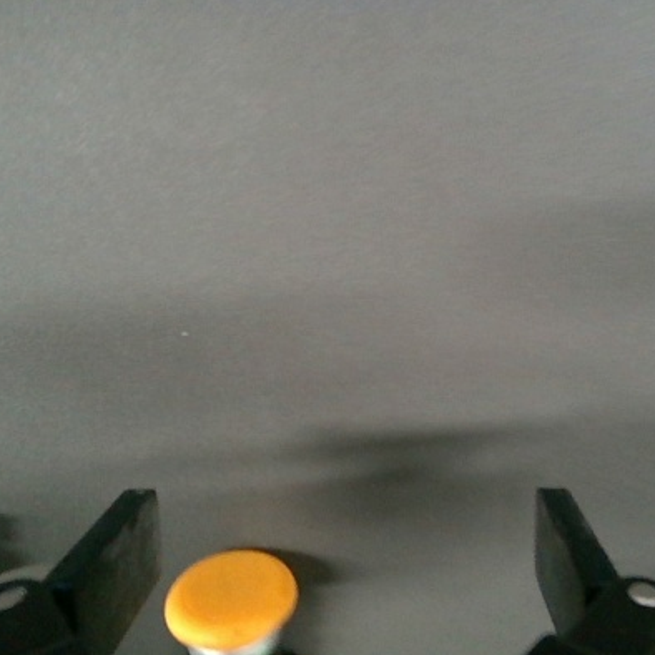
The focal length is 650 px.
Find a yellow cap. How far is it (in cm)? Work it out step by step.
Pixel: (233, 599)
Opposite edges: (167, 600), (296, 600)
Size in the image = 296 - 167 = 129 px
True size ≈ 4.0 cm
Distance from the camera = focal length * true size / size in the image = 650 * 4.0 / 129 = 20.2 cm
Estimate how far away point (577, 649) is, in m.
0.087
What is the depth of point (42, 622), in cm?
10.1
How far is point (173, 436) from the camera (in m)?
0.211
